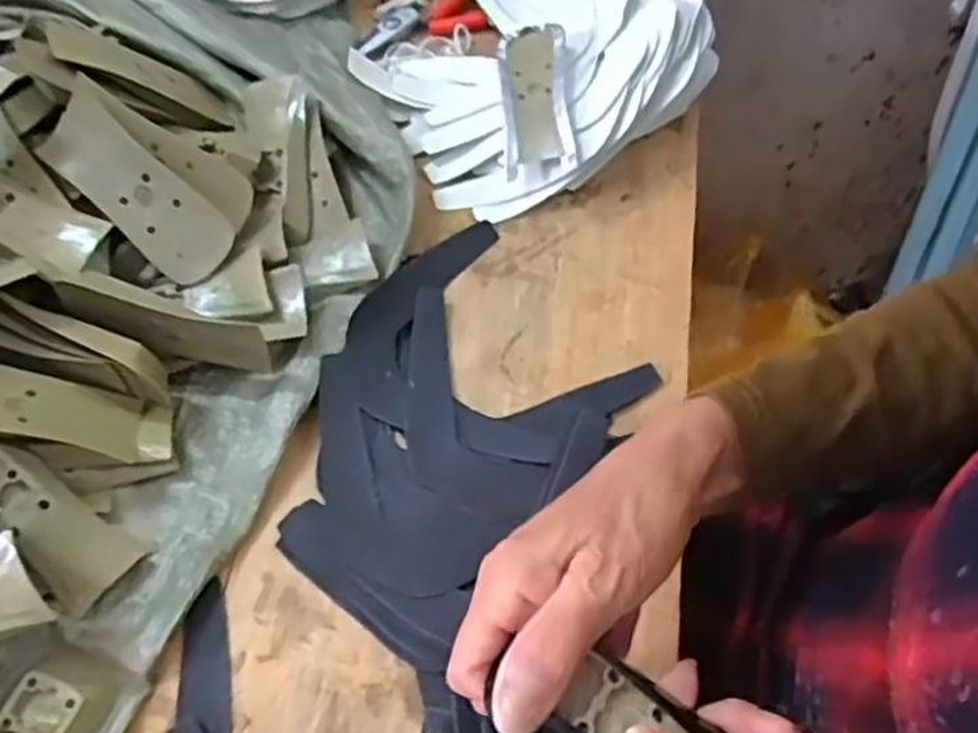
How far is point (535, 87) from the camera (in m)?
0.507
